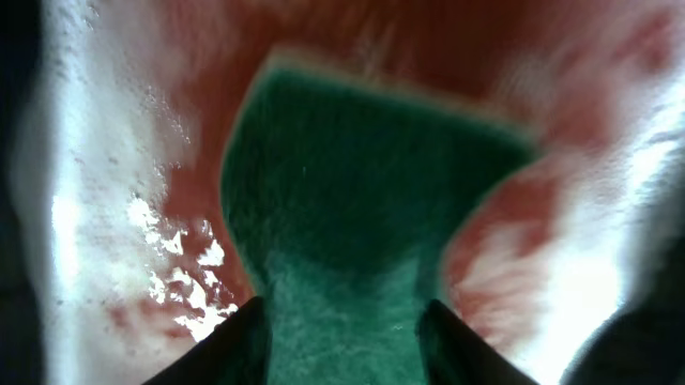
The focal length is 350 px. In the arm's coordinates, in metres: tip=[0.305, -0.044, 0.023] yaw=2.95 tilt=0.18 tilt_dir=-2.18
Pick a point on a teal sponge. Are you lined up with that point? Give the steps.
Teal sponge: pixel (362, 169)
Spot straight below the gripper: (339, 294)
Error right in the image ≈ 0.006 m
Error up in the image ≈ 0.039 m
Image right, in the arm's axes = (cos(yaw), sin(yaw)) = (cos(2.95), sin(2.95)) = (-0.982, 0.190)
Image up, in the arm's axes = (-sin(yaw), cos(yaw)) = (-0.190, -0.982)
Move = error right × image right + error up × image up = 0.006 × (-0.982, 0.190) + 0.039 × (-0.190, -0.982) = (-0.013, -0.037) m
New position = tip + move = (0.305, -0.044) + (-0.013, -0.037) = (0.292, -0.081) m
Distance to move = √((-0.013)² + (-0.037)²) = 0.039 m
Lined up (within 0.02 m)? 0.039 ≥ 0.02, so no
